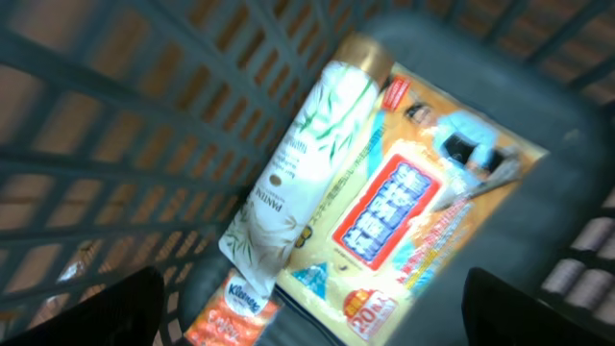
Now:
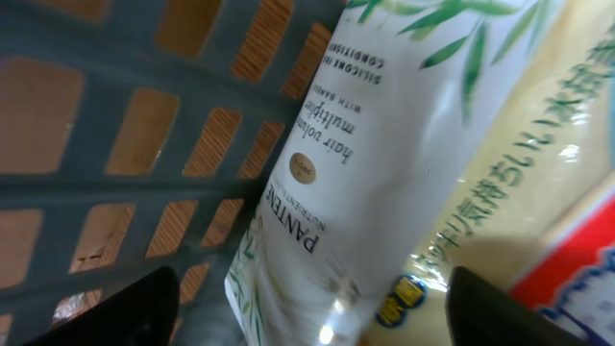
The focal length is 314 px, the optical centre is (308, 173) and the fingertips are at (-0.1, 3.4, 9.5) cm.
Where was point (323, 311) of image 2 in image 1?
[283, 233]
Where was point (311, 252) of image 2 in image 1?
[278, 211]
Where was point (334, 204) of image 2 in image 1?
[288, 193]
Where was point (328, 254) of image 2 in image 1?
[286, 211]
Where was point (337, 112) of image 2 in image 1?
[290, 161]
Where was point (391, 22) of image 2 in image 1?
[309, 135]
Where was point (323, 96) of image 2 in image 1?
[284, 154]
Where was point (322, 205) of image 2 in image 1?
[283, 193]
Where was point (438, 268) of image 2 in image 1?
[318, 221]
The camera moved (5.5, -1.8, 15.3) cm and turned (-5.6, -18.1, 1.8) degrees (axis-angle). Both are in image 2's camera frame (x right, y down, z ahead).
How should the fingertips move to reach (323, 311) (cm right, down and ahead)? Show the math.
Same point in image 1: (283, 233)
Lens distortion: small
Corrected for the turn = (283, 233) rotated by (5.6, 18.1, -1.8) degrees = (385, 202)
Disparity in y = 202 - 311 = -109 px
Pixels from centre = 202 - 173 = 29 px
Depth = (focal length * move down - pixels from centre * move ahead) / disparity = (314 * (-1.8) - 29 * 15.3) / (-109) = (-565.2 - 443.7) / (-109) = -1008.9 / (-109) = 9.3 cm
Right of the camera = (x - centre x) * depth / focal length = (323 - 308) * 9.3 / 314 = 0.4 cm
Down from the camera = (y - centre y) * depth / focal length = (311 - 173) * 9.3 / 314 = 4.1 cm
Offset = (right, down, depth) - fingertips = (0.4, 4.1, 9.3) - (-0.1, 3.4, 9.5) = (0.5, 0.7, -0.2) cm
Between the fingers? yes
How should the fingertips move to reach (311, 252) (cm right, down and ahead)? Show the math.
Same point in image 1: (278, 211)
Lens distortion: small
Corrected for the turn = (278, 211) rotated by (5.6, 18.1, -1.8) degrees = (379, 180)
Disparity in y = 180 - 252 = -72 px
Pixels from centre = 180 - 173 = 7 px
Depth = (focal length * move down - pixels from centre * move ahead) / disparity = (314 * (-1.8) - 7 * 15.3) / (-72) = (-565.2 - 107.1) / (-72) = -672.3 / (-72) = 9.3 cm
Right of the camera = (x - centre x) * depth / focal length = (311 - 308) * 9.3 / 314 = 0.1 cm
Down from the camera = (y - centre y) * depth / focal length = (252 - 173) * 9.3 / 314 = 2.3 cm
Offset = (right, down, depth) - fingertips = (0.1, 2.3, 9.3) - (-0.1, 3.4, 9.5) = (0.2, -1.1, -0.2) cm
Between the fingers? maybe
